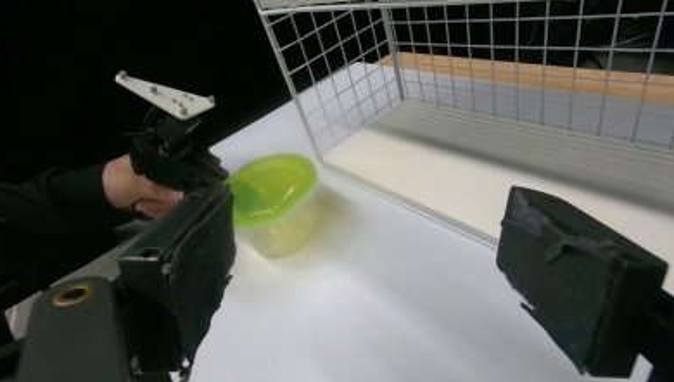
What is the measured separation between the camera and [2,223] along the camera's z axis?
1.292ft

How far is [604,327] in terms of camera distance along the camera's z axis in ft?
0.219

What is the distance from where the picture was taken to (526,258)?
8.7 cm

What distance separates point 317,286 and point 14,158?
1.063 m

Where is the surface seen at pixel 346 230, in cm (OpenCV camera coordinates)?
(0.9, 3.8, 36.3)

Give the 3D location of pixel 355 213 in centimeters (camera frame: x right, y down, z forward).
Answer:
(1.8, 2.3, 37.9)

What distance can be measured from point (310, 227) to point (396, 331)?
137 mm

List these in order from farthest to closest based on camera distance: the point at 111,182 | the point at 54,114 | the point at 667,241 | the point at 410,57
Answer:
the point at 54,114 → the point at 410,57 → the point at 111,182 → the point at 667,241

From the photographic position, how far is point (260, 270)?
354 mm

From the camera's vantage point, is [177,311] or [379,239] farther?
[379,239]

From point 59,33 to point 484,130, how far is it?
3.376ft

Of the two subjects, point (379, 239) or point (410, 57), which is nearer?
point (379, 239)

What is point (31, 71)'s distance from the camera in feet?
2.965

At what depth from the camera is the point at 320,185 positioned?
434mm

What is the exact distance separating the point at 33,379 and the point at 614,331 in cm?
8.9

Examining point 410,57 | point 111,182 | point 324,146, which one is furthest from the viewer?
point 410,57

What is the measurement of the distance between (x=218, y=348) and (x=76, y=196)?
9.78 inches

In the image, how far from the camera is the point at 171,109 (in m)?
0.363

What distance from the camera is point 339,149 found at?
17.95 inches

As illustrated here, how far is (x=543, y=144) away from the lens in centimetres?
35.5

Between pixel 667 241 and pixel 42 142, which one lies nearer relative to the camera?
pixel 667 241

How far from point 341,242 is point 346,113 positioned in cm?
26.3

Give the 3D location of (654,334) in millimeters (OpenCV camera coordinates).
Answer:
(53, 24, 63)
